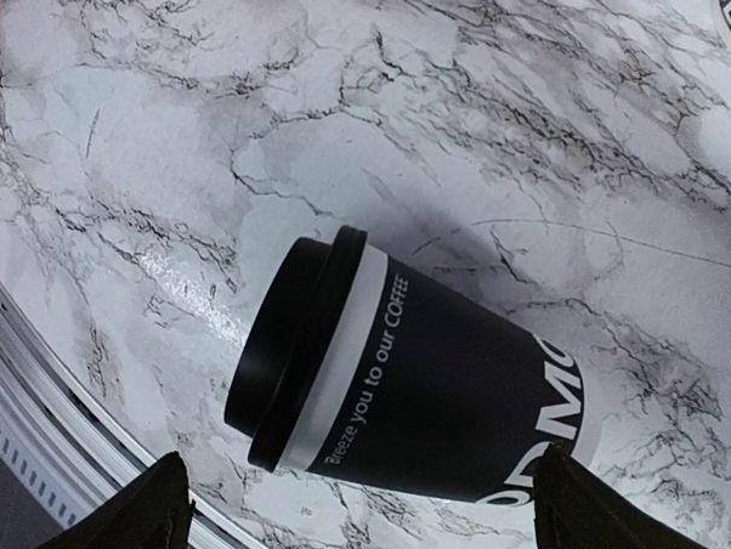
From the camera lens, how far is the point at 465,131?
0.182 m

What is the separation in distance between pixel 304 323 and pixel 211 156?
5.10 inches

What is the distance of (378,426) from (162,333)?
5.55 inches

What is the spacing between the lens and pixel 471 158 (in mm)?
182

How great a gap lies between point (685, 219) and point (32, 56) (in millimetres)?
420

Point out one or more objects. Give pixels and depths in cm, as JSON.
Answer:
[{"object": "metal rail", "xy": [51, 468], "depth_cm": 20.7}, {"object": "takeout coffee", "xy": [429, 372], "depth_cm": 10.8}]

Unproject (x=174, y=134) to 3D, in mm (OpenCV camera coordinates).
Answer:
(-98, -72, 192)

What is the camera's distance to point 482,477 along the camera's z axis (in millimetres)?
116

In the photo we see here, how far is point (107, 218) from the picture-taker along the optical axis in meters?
0.196

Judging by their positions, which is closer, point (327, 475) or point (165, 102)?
point (327, 475)

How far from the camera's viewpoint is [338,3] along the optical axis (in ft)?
0.603

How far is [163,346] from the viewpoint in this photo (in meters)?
0.195

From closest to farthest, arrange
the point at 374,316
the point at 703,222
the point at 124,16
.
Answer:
the point at 374,316 → the point at 703,222 → the point at 124,16

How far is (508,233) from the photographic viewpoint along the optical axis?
182 mm

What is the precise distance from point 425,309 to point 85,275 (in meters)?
0.192

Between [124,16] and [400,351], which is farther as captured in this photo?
[124,16]

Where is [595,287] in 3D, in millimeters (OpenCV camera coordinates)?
(109, 6, 179)

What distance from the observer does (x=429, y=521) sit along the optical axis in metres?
0.188
